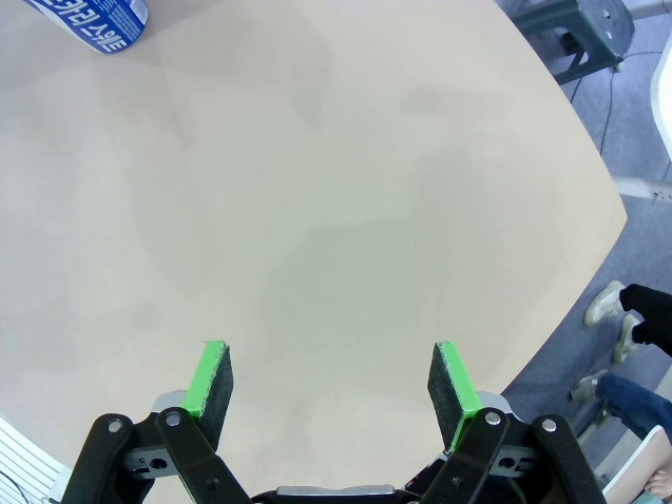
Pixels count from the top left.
Pixel (244, 196) and pixel (528, 240) differ in depth, and the closer of them is pixel (244, 196).
Of pixel (64, 104) and pixel (551, 311), the one with the larger depth is pixel (551, 311).
The range from the camera to pixel (474, 52) is 270 mm.
